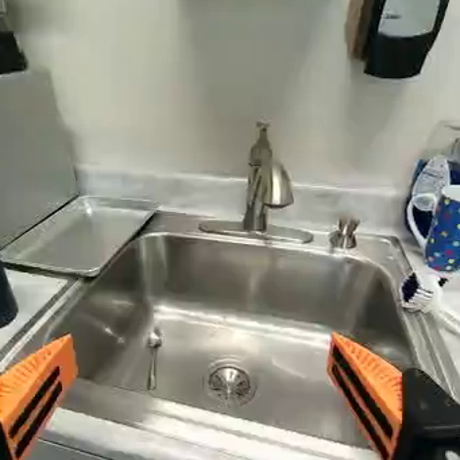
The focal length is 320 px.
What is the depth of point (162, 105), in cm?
74.6
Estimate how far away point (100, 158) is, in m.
0.861
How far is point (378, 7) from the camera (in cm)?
49.2
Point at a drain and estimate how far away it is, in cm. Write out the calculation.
Pixel: (230, 383)
Opposite edges: (208, 374), (253, 396)
Apparent size = sqrt((253 - 208)**2 + (396 - 374)**2) = 50 px
Real size ~ 10.2 cm
Distance = focal length * real size / apparent size = 320 * 10.2 / 50 = 65.3 cm
